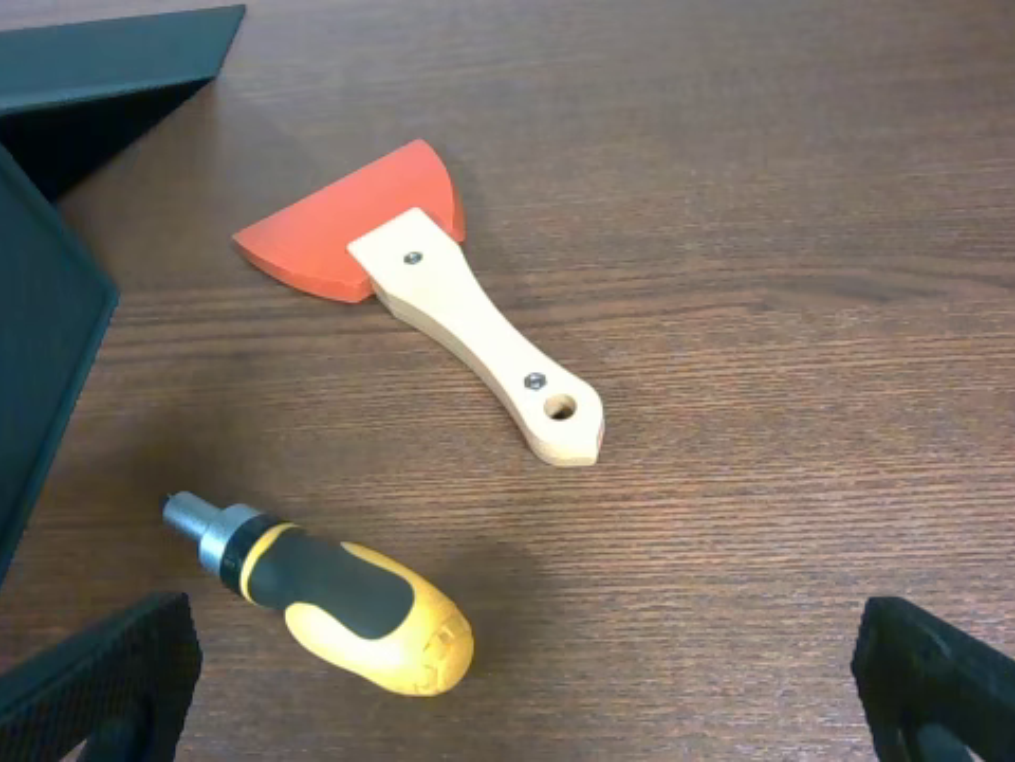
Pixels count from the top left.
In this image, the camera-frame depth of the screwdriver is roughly 17.4 cm.
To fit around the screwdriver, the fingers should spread 2.5 cm.
